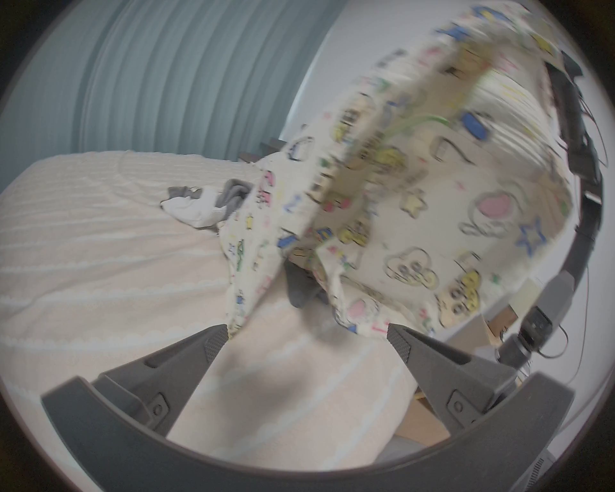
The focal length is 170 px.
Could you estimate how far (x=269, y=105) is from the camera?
4.056ft

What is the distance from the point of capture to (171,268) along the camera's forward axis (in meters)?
0.23

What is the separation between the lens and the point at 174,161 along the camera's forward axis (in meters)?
0.67

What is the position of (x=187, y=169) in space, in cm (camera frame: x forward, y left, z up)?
(62.9, 55.1, 35.2)

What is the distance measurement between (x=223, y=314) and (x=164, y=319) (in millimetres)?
85

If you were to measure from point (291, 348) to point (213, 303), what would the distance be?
0.446ft

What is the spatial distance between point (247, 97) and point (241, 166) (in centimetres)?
73.5

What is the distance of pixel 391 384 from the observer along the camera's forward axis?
208 mm

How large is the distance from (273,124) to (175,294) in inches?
68.63

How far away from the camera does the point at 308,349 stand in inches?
8.90

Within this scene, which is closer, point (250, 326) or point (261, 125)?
point (250, 326)

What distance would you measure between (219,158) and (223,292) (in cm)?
144.4

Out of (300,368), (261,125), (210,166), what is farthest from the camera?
(261,125)

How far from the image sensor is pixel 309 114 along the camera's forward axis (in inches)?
46.94

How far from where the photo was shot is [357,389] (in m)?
0.19

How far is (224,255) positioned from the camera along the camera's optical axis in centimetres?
31.7

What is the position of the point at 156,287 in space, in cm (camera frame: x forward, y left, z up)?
(19.4, 22.7, -6.4)

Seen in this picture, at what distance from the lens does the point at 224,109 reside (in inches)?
39.01

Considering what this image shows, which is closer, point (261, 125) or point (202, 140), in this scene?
point (202, 140)

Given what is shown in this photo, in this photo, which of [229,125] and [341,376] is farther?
[229,125]

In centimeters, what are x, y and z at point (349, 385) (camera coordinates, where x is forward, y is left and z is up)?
(19.4, -6.3, -20.5)

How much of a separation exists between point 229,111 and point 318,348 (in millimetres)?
1605

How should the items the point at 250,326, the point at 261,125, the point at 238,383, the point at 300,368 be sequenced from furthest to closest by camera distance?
the point at 261,125
the point at 250,326
the point at 300,368
the point at 238,383
